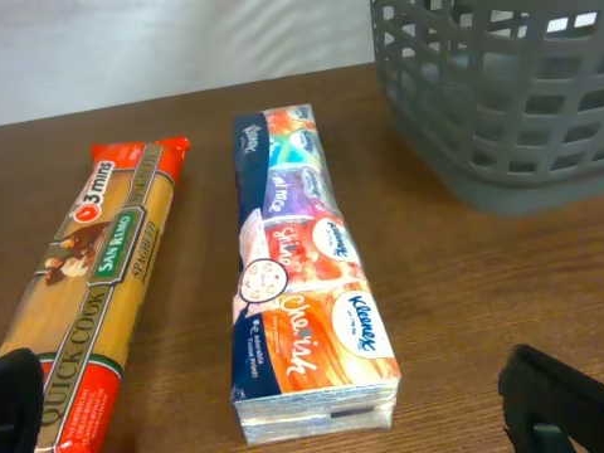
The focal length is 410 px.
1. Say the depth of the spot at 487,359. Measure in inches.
9 in.
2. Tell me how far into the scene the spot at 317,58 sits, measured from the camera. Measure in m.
0.56 m.
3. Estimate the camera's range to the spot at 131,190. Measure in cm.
33 cm.
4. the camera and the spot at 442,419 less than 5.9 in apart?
No.
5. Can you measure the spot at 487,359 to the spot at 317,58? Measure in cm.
46 cm.
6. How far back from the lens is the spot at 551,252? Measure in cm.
29 cm.
